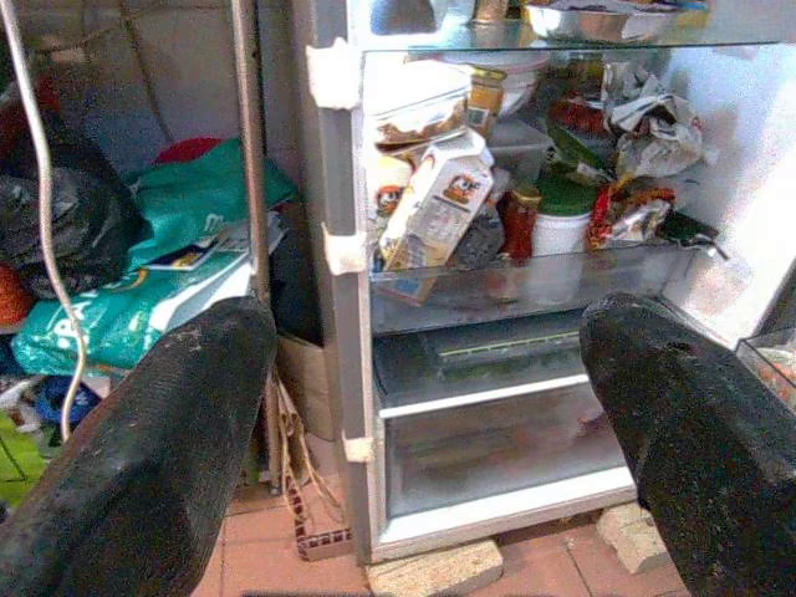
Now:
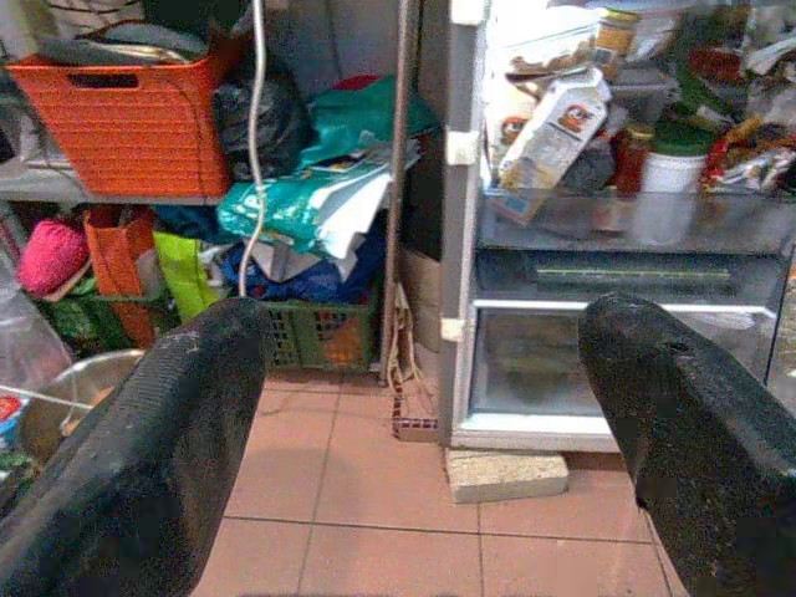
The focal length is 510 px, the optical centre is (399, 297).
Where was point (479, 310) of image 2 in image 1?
[386, 421]
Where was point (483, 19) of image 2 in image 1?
[357, 101]
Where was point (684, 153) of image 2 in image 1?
[570, 212]
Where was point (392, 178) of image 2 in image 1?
[254, 270]
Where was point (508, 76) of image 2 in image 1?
[378, 146]
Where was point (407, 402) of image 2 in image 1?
[310, 513]
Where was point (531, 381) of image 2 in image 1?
[449, 471]
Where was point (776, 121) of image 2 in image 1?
[647, 173]
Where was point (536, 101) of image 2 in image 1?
[412, 168]
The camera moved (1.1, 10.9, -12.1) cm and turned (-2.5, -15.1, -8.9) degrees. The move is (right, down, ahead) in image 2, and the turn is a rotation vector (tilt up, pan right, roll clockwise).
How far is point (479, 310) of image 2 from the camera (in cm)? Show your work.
Match in image 1: (386, 421)
Lens distortion: small
Corrected for the turn = (386, 421) rotated by (2.5, 15.1, 8.9) degrees = (504, 407)
Parallax in y = 407 - 310 = 97 px
Pixels from centre = 407 - 297 = 110 px
Depth = (focal length * move down - pixels from centre * move ahead) / parallax = (510 * 10.9 - 110 * (-12.1)) / 97 = (5559 - (-1331)) / 97 = 6890 / 97 = 71.0 cm
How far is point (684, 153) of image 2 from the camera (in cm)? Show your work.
Match in image 1: (570, 212)
Lens distortion: small
Corrected for the turn = (570, 212) rotated by (2.5, 15.1, 8.9) degrees = (756, 218)
Parallax in x = 756 - 684 = 72 px
Pixels from centre = 756 - 399 = 357 px
Depth = (focal length * move right - pixels from centre * move ahead) / parallax = (510 * 1.1 - 357 * (-12.1)) / 72 = (561 - (-4319.7)) / 72 = 4880.7 / 72 = 67.8 cm
